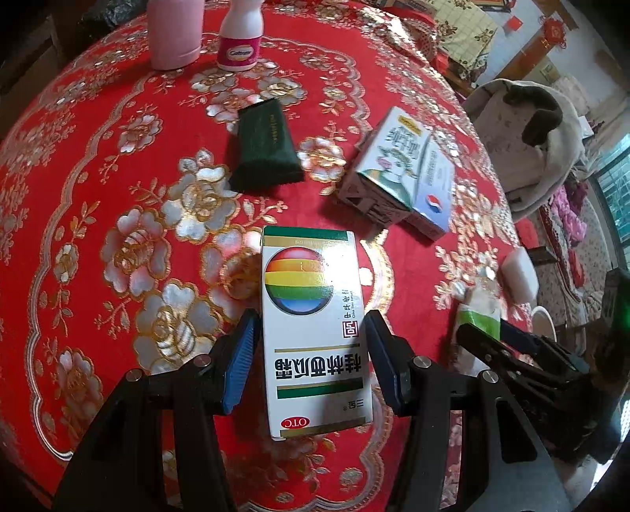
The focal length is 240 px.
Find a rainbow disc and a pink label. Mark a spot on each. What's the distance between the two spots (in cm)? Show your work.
Rainbow disc: pixel (298, 285), depth ≈ 11.2 cm
Pink label: pixel (243, 54), depth ≈ 18.7 cm
Difference in the image plane ≈ 24.3 cm
Depth difference = 18.7 - 11.2 = 7.5 cm
Total distance = √(difference in the image plane² + depth difference²) = √(24.3² + 7.5²) = 25.4 cm
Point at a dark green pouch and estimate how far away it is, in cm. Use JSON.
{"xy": [267, 162], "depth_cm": 14.6}
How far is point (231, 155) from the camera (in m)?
0.167
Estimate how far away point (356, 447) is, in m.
0.122
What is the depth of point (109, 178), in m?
0.132
